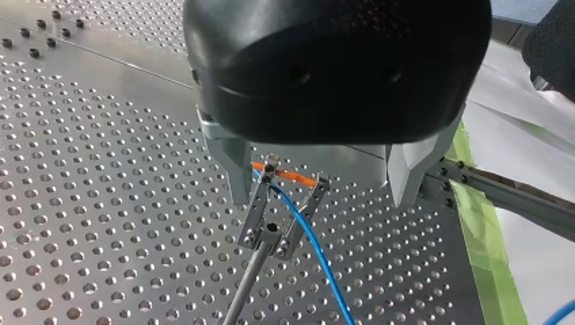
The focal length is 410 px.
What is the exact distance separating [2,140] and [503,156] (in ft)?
2.068

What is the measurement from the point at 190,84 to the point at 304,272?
0.912ft

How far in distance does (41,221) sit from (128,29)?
32.5cm

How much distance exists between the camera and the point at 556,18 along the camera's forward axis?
99.1 centimetres

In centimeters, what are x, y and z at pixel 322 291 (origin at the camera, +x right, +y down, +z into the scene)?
(2.5, 9.8, 34.8)

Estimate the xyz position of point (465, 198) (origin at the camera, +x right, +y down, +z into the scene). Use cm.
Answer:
(21.3, 2.8, 50.7)

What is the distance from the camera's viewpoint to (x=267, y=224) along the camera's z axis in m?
0.221

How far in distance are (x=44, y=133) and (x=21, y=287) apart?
0.532 ft

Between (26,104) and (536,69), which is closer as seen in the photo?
(26,104)

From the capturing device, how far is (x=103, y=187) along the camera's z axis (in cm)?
35.5

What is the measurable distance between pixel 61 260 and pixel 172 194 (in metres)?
0.104

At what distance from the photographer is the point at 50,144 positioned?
1.234ft

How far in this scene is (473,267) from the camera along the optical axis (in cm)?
42.8

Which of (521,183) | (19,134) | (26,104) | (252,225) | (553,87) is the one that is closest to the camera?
(252,225)

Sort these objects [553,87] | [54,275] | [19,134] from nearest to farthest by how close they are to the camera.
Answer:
1. [54,275]
2. [19,134]
3. [553,87]

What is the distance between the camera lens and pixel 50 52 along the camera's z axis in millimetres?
463

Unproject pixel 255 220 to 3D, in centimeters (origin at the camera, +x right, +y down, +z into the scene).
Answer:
(-1.9, 2.3, 21.3)

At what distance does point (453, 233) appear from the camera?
45.7 centimetres

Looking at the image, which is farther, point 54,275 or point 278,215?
point 278,215

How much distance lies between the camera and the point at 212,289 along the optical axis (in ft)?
1.044

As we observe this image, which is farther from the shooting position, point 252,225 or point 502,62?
point 502,62

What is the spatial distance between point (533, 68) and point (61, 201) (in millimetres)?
1089

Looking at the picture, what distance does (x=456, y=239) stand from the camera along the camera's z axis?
45.3 centimetres
